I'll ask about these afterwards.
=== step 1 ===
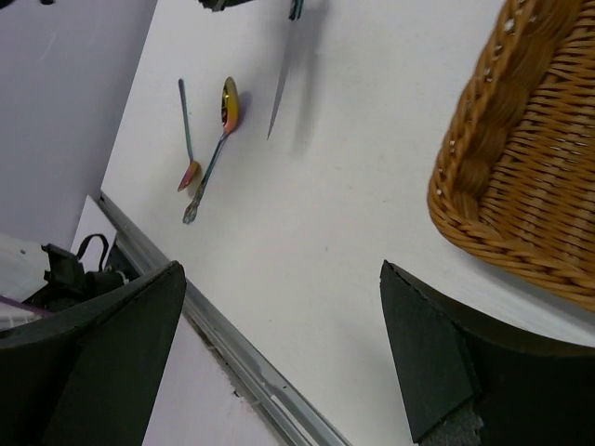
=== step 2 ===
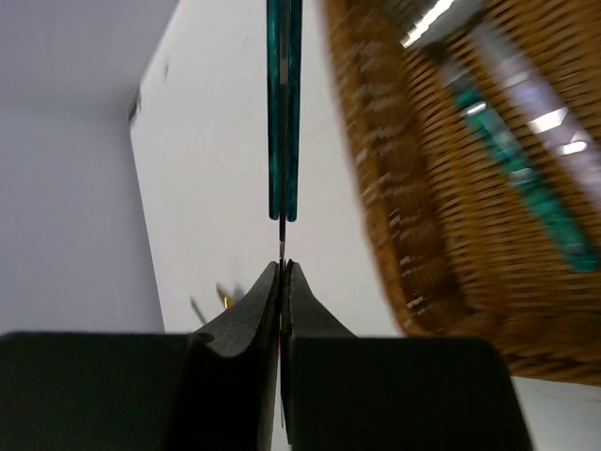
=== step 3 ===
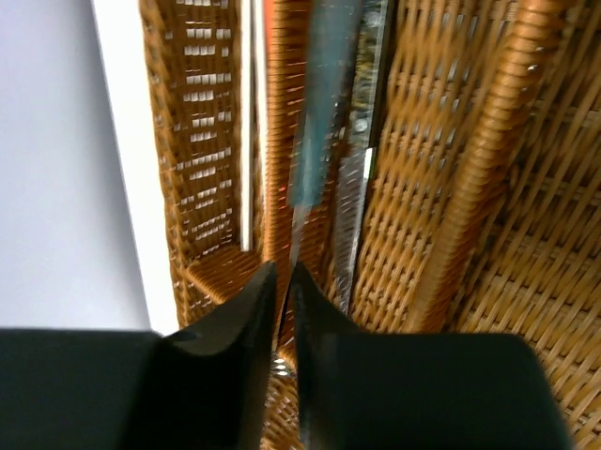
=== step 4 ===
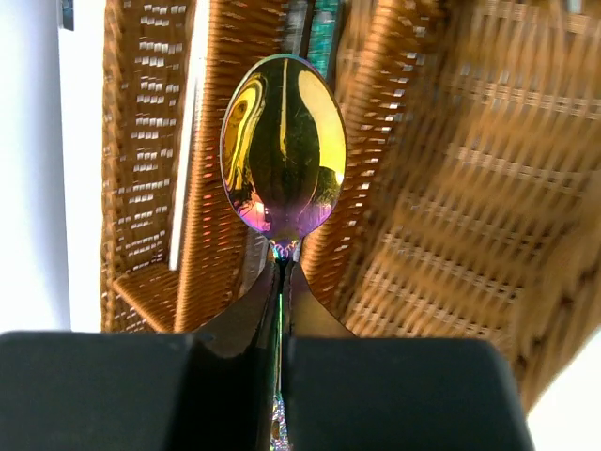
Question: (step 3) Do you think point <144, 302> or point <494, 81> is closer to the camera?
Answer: Point <494, 81>, by the look of it.

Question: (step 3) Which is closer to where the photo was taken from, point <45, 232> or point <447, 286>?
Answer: I'd say point <447, 286>.

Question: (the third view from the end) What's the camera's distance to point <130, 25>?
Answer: Somewhere near 23.9 inches.

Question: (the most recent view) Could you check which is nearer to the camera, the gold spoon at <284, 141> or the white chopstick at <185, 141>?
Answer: It's the gold spoon.

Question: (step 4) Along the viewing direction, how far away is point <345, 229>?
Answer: Maybe 7.5 inches.

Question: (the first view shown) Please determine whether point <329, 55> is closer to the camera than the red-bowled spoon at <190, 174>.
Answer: Yes.

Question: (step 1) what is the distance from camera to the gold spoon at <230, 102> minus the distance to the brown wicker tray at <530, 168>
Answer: 8.0 inches, approximately.

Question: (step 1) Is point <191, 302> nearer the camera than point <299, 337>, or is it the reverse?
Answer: Going with point <299, 337>.

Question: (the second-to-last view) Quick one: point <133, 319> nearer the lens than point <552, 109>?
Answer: No.

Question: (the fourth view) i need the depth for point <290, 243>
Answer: Point <290, 243> sits about 5.1 inches away.

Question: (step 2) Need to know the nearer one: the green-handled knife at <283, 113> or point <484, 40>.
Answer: Closer: the green-handled knife at <283, 113>

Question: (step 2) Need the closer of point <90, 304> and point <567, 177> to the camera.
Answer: Point <567, 177>.

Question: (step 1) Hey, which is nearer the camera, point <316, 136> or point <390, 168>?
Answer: It looks like point <390, 168> is nearer.

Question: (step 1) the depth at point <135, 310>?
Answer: The depth is 4.0 inches.

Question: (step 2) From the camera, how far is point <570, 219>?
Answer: Around 7.2 inches.

